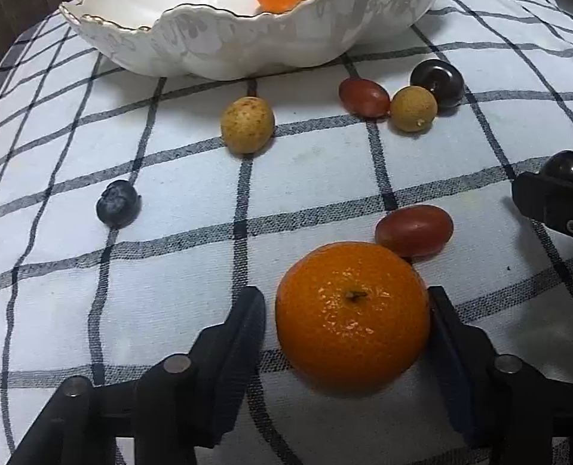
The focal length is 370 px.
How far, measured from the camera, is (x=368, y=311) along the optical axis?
0.091 metres

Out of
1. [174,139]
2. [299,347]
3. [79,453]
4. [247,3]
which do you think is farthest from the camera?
[247,3]

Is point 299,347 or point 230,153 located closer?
point 299,347

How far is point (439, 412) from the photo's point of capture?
0.102 meters

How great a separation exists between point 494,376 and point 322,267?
0.054 metres

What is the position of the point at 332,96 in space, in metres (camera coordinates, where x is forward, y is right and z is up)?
(0.186, 0.024, 0.073)

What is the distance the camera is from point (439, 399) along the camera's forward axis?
0.105m

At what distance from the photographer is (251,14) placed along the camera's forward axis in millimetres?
237

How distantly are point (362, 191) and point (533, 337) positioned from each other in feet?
0.301

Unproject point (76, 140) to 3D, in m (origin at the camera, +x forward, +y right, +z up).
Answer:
(0.198, -0.135, 0.053)

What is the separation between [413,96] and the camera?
0.153 meters

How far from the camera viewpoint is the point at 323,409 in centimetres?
10.9

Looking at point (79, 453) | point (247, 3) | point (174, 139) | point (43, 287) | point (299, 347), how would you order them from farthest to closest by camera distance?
point (247, 3) > point (174, 139) > point (43, 287) > point (299, 347) > point (79, 453)

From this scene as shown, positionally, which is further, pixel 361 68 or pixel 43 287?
pixel 361 68

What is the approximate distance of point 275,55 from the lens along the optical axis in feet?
0.530

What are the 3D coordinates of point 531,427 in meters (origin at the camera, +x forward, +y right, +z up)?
(0.051, 0.044, -0.039)

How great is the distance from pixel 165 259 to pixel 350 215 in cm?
7.9

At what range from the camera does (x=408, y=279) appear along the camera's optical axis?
0.331 feet

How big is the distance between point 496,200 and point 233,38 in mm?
134

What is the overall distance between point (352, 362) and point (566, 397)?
5.5cm

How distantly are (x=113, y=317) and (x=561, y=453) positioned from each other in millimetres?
176

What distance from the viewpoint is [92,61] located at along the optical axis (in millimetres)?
248
